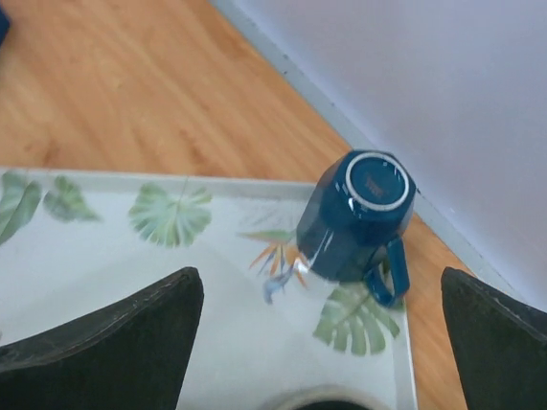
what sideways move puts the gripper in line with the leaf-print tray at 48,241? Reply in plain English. I need to move sideways to line up with the leaf-print tray at 48,241, and the move is 22.6 centimeters to the left.
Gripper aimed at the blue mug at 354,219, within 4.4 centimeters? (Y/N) N
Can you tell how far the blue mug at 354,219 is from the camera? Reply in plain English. The blue mug at 354,219 has a depth from the camera of 28.5 centimeters.
